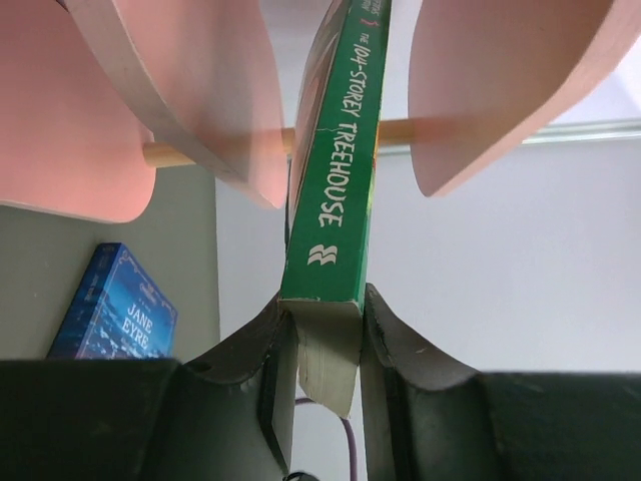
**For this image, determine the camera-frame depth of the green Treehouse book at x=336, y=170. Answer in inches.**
5.1 in.

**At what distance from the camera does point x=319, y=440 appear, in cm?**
77.0 cm.

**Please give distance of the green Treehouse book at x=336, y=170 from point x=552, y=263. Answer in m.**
0.797 m.

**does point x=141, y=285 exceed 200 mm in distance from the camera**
Yes.

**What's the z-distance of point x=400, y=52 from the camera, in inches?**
19.4 in.

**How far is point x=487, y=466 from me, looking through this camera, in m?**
0.033 m.

